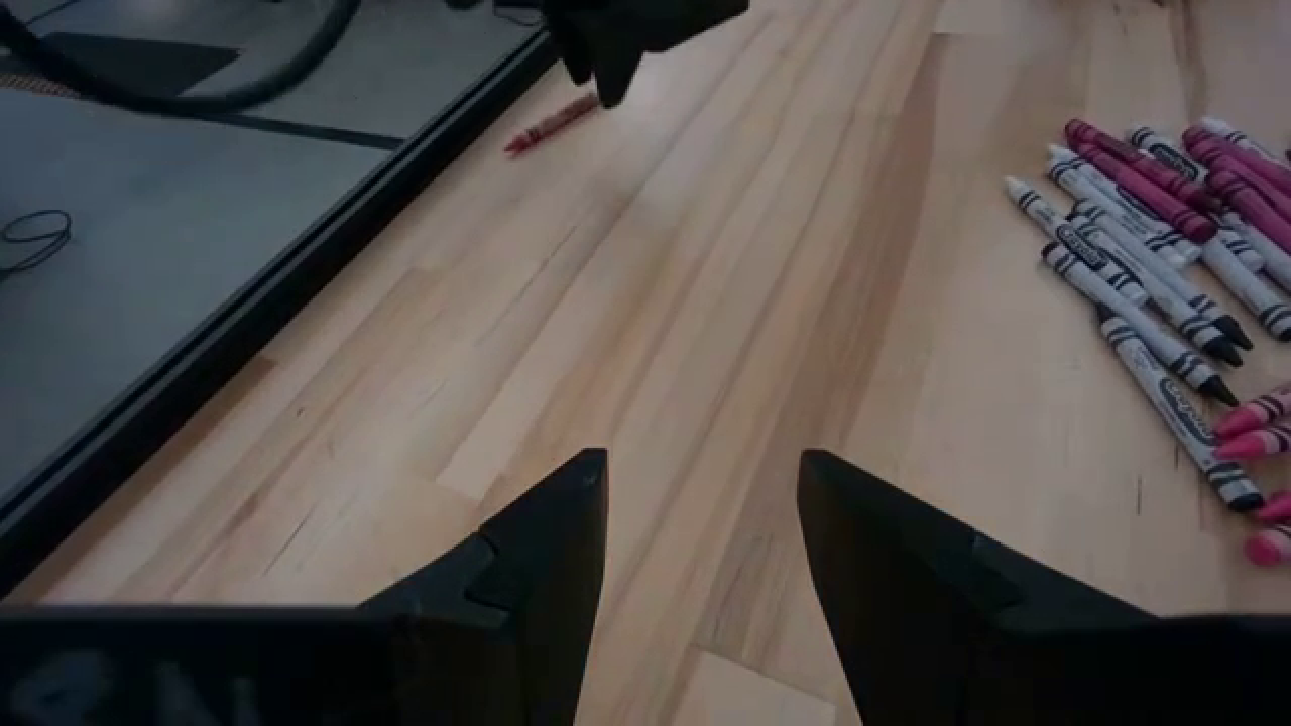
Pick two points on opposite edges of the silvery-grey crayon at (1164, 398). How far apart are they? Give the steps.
Physical size ~ 8.7 cm
Endpoints: (1097, 310), (1251, 510)
Size in pixels = sqrt((1251 - 1097)**2 + (510 - 310)**2) = 252 px
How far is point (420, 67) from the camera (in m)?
2.423
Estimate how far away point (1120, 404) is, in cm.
23.1
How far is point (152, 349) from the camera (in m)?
1.614
